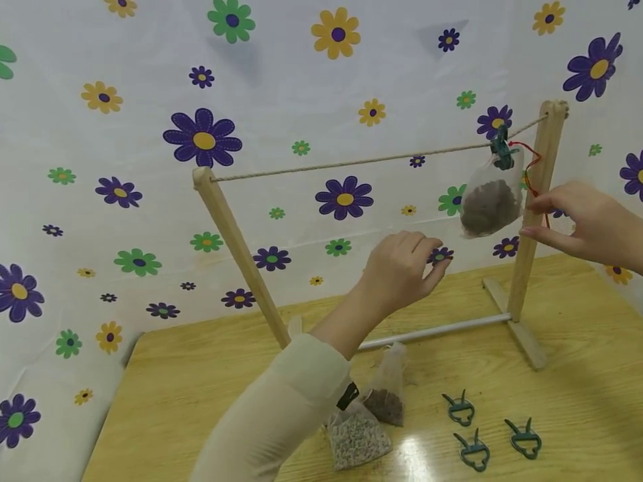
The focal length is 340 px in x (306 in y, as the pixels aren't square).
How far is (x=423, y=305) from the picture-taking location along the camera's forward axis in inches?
27.33

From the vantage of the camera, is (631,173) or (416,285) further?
(631,173)

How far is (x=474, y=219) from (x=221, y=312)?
57.9 cm

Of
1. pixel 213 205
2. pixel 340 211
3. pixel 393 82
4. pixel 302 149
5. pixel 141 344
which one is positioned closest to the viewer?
pixel 213 205

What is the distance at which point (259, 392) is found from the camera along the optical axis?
309 millimetres

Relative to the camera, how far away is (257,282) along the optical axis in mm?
460

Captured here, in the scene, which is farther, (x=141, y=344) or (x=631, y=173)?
(x=141, y=344)

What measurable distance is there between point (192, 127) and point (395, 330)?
51.5 centimetres

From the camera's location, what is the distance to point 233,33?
0.413 meters

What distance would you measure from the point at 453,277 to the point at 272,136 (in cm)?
49.4

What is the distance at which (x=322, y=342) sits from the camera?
345 mm

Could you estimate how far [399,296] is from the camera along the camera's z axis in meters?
0.365

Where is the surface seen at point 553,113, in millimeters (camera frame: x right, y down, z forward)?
(238, -146, 326)

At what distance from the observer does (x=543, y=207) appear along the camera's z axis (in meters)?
0.347

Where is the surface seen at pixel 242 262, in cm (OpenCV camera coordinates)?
(-9.1, 2.8, 41.5)

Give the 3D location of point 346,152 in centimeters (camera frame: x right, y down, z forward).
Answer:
(4.0, -15.2, 52.8)

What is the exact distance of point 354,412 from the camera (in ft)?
1.738

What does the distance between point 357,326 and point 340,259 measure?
35.1cm

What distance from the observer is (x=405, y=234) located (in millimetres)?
395

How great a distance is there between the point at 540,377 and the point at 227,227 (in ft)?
1.809

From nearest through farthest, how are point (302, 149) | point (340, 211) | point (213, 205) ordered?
point (213, 205) < point (302, 149) < point (340, 211)

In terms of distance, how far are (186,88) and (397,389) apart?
0.574 metres

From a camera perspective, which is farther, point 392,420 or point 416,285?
point 392,420
